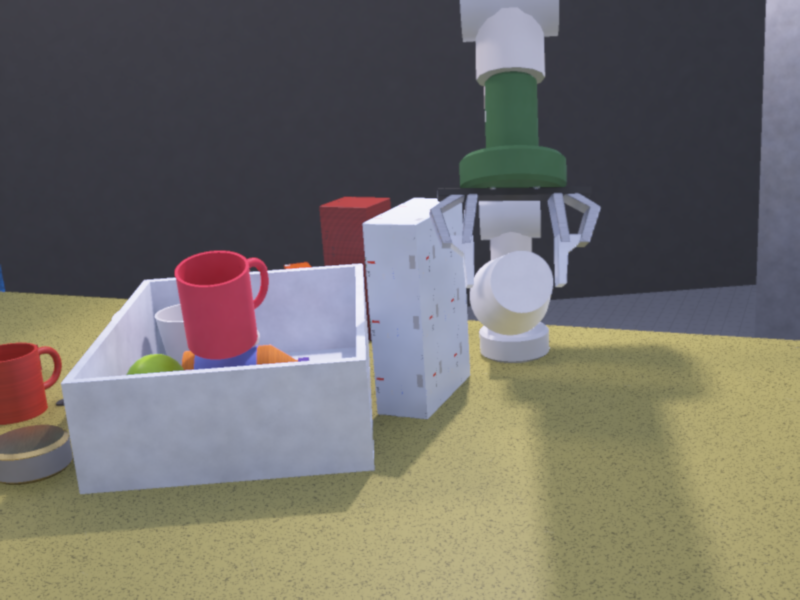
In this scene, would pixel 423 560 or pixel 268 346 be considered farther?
pixel 268 346

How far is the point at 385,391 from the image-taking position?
3.710 feet

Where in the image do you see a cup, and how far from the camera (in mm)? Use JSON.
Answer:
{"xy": [512, 293], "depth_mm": 717}

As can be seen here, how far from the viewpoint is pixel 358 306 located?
115.3cm

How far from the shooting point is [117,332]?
1.151 meters

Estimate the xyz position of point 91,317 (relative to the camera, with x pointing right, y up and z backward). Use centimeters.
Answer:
(-51.2, -2.9, -162.6)

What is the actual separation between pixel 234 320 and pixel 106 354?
14.7 cm

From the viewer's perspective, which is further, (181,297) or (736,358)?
(736,358)

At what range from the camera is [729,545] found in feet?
2.691

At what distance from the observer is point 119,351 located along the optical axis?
1.154 metres

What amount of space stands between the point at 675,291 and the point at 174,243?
2039 millimetres

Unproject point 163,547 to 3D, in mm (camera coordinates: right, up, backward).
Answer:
(-212, -222, -880)

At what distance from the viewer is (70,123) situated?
374.9cm

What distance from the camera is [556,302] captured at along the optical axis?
3.981 m

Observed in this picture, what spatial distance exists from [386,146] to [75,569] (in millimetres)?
3091

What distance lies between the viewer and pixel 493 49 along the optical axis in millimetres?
762

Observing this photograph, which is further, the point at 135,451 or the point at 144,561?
the point at 135,451

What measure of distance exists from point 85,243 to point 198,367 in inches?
114.38
